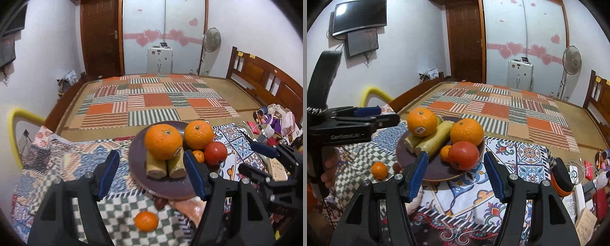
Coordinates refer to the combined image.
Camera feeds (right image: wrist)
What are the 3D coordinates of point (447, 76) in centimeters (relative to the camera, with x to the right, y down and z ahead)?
(-20.1, -124.3, 278.3)

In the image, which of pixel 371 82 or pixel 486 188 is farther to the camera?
pixel 371 82

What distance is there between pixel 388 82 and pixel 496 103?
4.314 feet

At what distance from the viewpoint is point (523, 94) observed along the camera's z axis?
0.959 meters

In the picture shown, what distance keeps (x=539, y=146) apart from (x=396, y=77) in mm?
1695

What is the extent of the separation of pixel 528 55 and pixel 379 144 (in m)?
2.126

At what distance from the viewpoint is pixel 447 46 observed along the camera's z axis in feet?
7.628

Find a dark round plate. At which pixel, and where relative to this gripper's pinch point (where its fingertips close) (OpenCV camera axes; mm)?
(438, 171), offset (-32, 47, 72)

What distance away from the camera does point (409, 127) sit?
0.218 m

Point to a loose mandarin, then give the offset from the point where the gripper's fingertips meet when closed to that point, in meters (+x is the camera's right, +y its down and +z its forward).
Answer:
(379, 170), offset (-0.150, 0.052, 0.056)

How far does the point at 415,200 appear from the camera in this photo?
0.146 metres

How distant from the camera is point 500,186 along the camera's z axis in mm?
68

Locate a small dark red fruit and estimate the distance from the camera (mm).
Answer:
[397, 167], 207 mm

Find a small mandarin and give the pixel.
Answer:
(445,152)

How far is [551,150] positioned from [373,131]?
66.6 cm

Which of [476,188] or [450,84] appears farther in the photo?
[450,84]

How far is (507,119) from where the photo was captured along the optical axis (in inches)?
25.84

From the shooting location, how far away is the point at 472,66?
7.906ft

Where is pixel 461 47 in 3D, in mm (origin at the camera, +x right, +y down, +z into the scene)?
(147, -1787, 2235)

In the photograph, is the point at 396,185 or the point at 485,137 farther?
the point at 485,137

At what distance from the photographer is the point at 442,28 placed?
2.019 m
